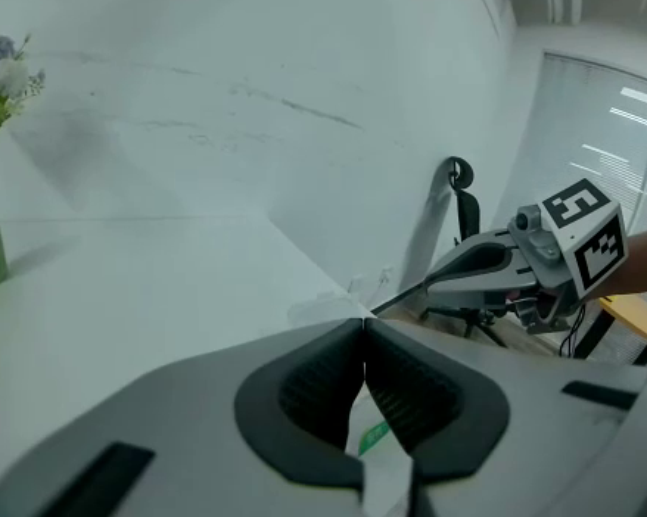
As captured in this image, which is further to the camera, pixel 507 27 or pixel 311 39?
pixel 507 27

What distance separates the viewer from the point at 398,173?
0.94 metres

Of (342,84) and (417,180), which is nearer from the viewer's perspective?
(342,84)

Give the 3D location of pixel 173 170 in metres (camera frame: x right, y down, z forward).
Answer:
(-0.352, -0.185, 0.451)

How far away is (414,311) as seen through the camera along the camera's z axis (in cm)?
185.8

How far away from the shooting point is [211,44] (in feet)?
1.09

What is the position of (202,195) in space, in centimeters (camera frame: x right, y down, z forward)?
(-30.6, -14.6, 52.3)

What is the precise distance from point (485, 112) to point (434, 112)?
87.6 cm

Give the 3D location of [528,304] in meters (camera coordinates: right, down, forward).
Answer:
(0.207, 0.059, 0.175)

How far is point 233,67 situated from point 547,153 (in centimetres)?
230.9

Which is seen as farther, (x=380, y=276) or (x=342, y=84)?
(x=380, y=276)

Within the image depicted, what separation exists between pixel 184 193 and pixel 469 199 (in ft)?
4.36

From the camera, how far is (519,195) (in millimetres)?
1465

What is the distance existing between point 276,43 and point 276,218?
1.613ft

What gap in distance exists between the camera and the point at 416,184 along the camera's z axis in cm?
108.7

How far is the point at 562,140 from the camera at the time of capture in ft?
3.40

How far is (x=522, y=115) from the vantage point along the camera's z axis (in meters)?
1.21

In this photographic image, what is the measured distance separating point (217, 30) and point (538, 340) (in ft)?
9.76

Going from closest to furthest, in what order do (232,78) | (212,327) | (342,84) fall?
(212,327)
(232,78)
(342,84)

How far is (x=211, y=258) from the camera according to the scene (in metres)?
0.43

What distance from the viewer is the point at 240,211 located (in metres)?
0.61

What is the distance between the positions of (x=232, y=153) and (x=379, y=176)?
0.60m

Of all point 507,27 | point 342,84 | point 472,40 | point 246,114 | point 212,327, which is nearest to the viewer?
point 212,327
